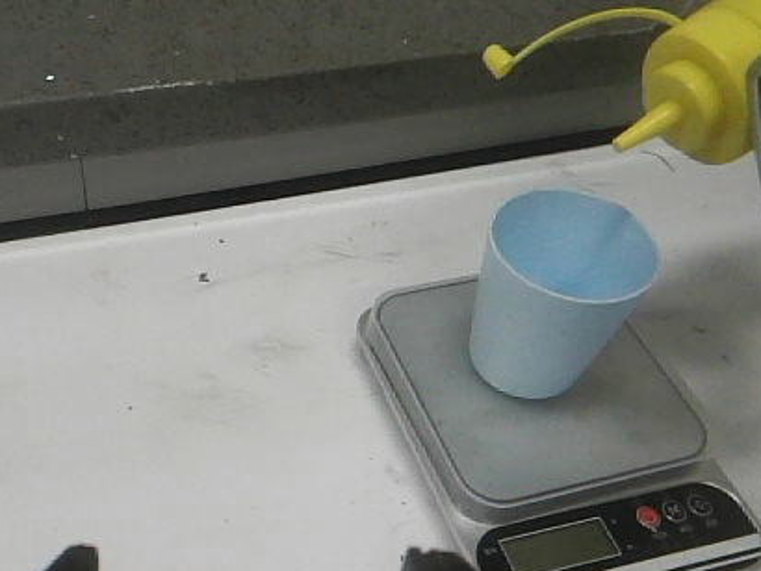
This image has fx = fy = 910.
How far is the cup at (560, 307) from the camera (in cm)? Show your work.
Physical size: about 9.9 cm
Opposite edges: (542, 398), (585, 193)
Apparent size = sqrt((585 - 542)^2 + (398 - 193)^2) = 209 px
Distance = focal length * physical size / apparent size = 910 * 9.9 / 209 = 43.1 cm
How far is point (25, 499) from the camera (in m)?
0.45
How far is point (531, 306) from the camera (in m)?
0.40
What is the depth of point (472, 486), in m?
0.42
